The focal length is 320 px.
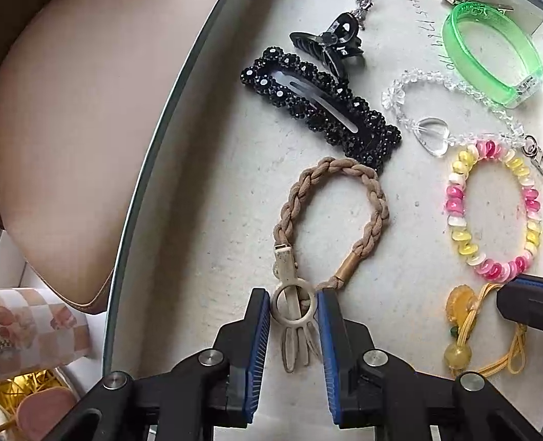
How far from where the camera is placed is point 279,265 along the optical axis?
0.13 m

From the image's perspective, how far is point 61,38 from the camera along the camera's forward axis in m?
0.31

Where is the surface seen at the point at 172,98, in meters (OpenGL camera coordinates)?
(-0.040, 0.048, -0.114)

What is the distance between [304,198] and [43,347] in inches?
27.55

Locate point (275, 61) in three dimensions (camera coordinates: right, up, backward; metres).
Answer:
(0.001, 0.079, -0.143)

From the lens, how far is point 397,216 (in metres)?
0.14

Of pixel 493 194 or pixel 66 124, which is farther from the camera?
pixel 66 124

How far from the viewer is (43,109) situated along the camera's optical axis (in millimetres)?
298

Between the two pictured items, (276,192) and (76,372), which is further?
(76,372)

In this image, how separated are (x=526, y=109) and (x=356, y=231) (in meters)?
0.14

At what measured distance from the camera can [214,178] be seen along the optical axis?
14.3 centimetres

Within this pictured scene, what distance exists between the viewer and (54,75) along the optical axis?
0.30 m

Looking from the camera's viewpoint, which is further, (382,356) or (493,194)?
(493,194)

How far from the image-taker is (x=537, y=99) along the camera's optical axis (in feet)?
0.47

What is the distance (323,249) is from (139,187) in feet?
0.26

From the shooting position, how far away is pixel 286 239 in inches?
5.20

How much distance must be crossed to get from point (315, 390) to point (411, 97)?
151 mm
